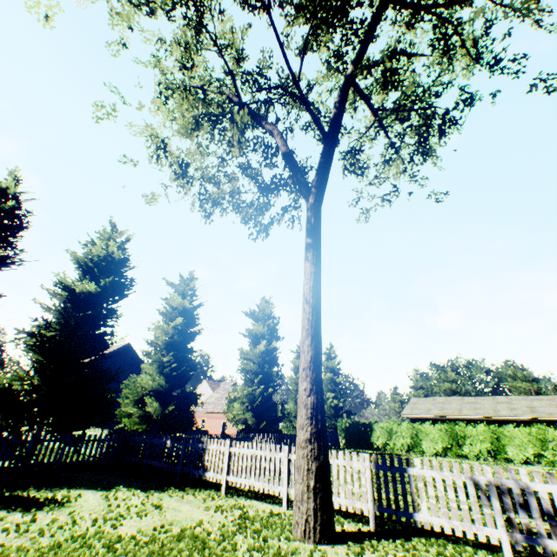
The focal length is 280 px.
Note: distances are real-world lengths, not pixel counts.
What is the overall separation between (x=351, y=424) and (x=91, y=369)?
2749 centimetres

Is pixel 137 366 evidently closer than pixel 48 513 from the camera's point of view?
No

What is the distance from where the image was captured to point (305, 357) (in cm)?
702

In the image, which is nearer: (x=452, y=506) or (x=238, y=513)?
(x=452, y=506)

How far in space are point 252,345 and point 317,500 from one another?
21.2 m

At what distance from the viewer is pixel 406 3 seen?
1001 centimetres

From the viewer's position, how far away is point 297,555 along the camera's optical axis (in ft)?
15.2

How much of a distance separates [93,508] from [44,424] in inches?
319

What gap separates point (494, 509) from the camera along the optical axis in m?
5.25

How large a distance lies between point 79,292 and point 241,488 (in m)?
11.8

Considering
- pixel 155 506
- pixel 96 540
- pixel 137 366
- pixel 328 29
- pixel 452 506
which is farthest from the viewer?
pixel 137 366

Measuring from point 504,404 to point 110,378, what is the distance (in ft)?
117

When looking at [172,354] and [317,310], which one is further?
[172,354]

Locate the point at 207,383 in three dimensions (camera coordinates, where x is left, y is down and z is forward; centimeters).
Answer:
(1759, 2601, 6906)

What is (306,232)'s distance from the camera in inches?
341

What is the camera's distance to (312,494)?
562 centimetres

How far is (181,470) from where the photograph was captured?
34.3ft

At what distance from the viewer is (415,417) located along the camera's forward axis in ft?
102

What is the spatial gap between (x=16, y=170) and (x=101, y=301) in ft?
24.8

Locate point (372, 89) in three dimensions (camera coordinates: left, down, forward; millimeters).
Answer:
(-4524, -9070, 13344)

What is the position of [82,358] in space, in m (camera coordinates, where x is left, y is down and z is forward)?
(9.24, 3.75, 13.12)

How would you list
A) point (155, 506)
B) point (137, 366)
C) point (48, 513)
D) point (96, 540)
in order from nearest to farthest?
point (96, 540) → point (48, 513) → point (155, 506) → point (137, 366)

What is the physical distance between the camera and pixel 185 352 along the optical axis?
1930 centimetres
